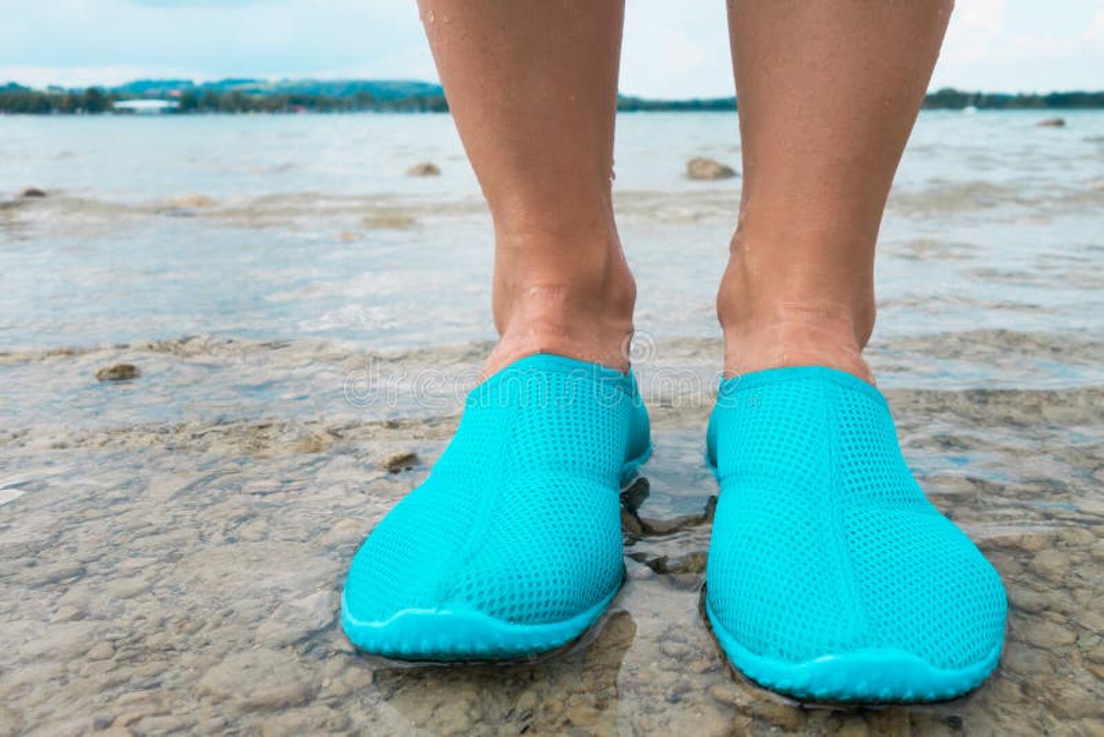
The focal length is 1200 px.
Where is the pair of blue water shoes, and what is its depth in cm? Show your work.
Position in the image: (772, 554)
Opposite edges: (391, 515), (992, 570)
Apparent span = √((992 − 391)² + (570 − 515)²) = 604 px
Actual span ≈ 20.5 cm
Depth = focal length × actual span / apparent span = 1200 × 20.5 / 604 = 40.7 cm
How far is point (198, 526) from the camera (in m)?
0.480
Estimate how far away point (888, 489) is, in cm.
43.1
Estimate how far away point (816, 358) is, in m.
0.464
